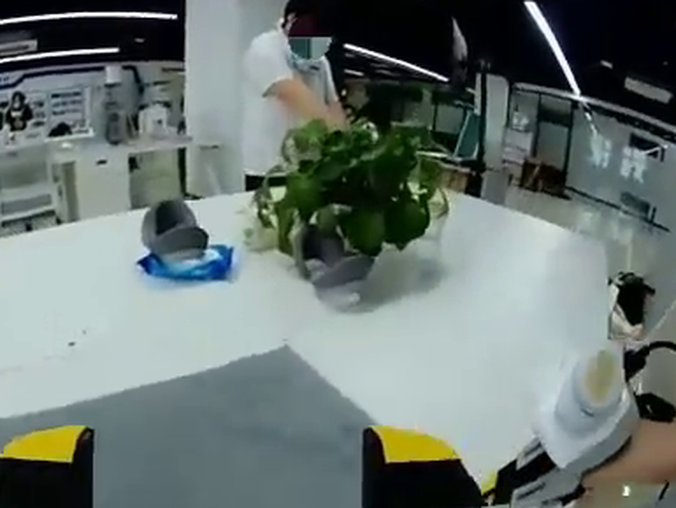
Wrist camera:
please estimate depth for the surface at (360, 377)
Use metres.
The camera is 0.453 m from the surface at (360, 377).
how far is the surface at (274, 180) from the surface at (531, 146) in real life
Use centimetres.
That's roughly 681.6 cm.
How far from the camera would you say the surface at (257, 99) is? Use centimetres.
Its depth is about 142.4 cm.
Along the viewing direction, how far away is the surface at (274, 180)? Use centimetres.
75.7 cm or so.
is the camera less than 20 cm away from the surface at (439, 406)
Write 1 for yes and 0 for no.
0
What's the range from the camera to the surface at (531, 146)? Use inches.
The depth is 239.9 in.
